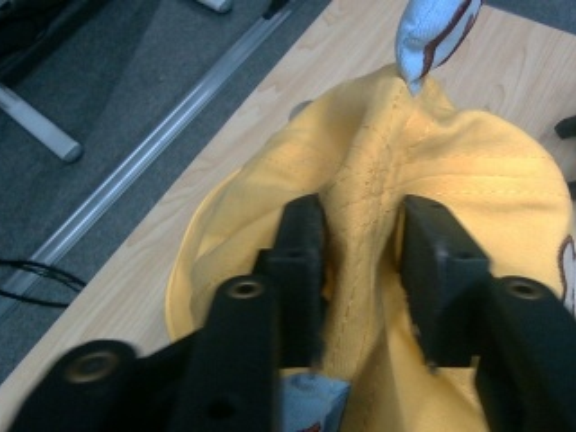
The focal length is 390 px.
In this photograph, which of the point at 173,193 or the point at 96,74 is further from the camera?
the point at 96,74

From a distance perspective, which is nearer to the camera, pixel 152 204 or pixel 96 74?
pixel 152 204

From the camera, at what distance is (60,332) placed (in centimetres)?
41.8

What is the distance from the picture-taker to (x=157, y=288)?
0.413m

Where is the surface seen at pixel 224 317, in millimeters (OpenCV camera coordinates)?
(-10, 17, 66)

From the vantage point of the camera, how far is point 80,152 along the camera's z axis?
4.301ft

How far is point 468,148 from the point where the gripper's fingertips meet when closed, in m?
0.051

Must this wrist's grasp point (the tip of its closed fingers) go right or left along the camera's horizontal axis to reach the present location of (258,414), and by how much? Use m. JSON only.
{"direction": "left", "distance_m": 0.024}

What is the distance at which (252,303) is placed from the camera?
6.9cm

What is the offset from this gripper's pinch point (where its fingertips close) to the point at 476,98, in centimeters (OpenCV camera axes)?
(19.0, -14.0, 30.7)

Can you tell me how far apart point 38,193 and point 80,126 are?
252 millimetres

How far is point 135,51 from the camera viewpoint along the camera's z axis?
1.443 metres

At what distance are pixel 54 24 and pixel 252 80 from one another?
2.896 feet

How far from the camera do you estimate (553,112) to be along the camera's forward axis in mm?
392

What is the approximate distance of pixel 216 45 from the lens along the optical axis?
4.521 ft

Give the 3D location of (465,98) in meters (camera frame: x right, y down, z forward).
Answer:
(0.200, -0.133, 0.422)

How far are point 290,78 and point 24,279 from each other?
107.4 cm

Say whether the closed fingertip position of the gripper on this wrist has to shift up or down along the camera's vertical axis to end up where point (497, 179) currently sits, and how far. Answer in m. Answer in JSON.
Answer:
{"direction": "up", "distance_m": 0.019}

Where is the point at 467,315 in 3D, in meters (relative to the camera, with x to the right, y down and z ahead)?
(0.036, 0.020, 0.076)

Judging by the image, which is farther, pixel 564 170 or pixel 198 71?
pixel 198 71

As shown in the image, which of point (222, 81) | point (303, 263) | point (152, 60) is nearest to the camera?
point (303, 263)

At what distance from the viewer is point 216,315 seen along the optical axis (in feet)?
0.218

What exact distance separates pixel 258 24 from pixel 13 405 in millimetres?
1307

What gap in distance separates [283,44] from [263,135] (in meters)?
0.998

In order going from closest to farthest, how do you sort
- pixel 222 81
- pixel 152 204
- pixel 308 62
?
pixel 308 62, pixel 152 204, pixel 222 81

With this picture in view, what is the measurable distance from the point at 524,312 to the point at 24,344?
130.9 centimetres

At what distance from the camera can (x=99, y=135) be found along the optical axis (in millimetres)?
1330
